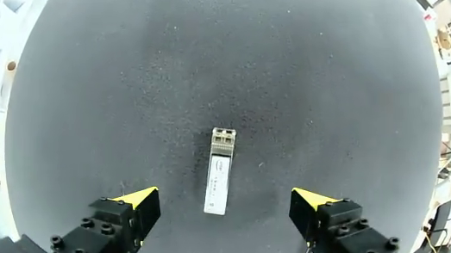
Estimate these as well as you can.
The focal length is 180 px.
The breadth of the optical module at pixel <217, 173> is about 1.4 cm.
